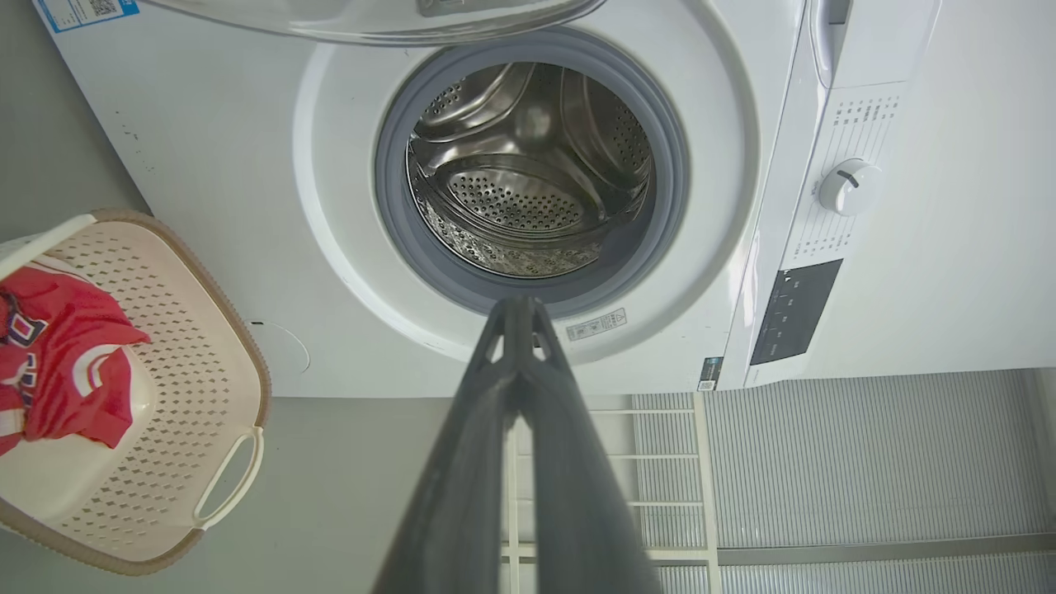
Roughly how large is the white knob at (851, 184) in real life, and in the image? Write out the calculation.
Real span ~ 5.4 cm
Edges: (839, 213), (862, 160)
Span in pixels = sqrt((862 - 839)**2 + (213 - 160)**2) = 58 px
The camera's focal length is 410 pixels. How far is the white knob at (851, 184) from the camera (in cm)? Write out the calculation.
Depth = focal length * real span / span in pixels = 410 * 5.4 / 58 = 38.2 cm
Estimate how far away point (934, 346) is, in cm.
56.7
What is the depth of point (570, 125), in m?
0.748
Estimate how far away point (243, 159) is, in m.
0.425
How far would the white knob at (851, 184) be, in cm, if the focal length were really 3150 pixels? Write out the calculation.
Depth = focal length * real span / span in pixels = 3150 * 5.4 / 58 = 293.3 cm
